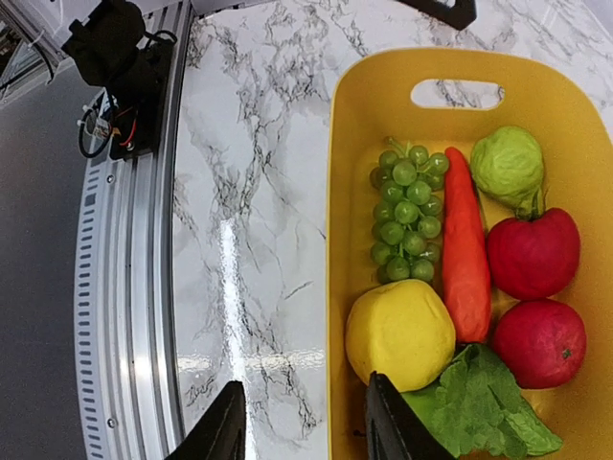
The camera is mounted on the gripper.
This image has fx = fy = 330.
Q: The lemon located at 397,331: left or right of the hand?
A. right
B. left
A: A.
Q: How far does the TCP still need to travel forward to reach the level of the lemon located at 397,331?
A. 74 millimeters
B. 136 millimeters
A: A.
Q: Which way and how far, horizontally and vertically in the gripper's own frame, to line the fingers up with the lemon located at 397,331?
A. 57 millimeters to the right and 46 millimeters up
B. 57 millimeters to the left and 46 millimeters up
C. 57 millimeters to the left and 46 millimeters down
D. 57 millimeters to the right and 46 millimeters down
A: D.
